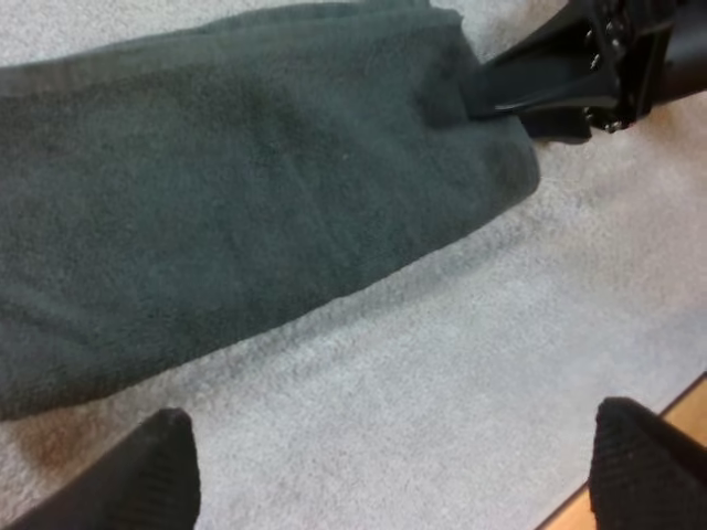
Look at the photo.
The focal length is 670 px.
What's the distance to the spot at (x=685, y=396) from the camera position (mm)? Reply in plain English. The z-distance from the camera to the spot at (x=685, y=396) is 447 millimeters.
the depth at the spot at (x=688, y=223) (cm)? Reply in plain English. The spot at (x=688, y=223) lies at roughly 48 centimeters from the camera.
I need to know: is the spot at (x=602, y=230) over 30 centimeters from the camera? Yes
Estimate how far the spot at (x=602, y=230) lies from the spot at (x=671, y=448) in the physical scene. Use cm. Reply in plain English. Between the spot at (x=671, y=448) and the spot at (x=602, y=230), the distance is 38 centimeters.
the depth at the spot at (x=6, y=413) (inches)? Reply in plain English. From the lens, the spot at (x=6, y=413) is about 10 inches away.
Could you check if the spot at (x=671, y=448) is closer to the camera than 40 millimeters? No
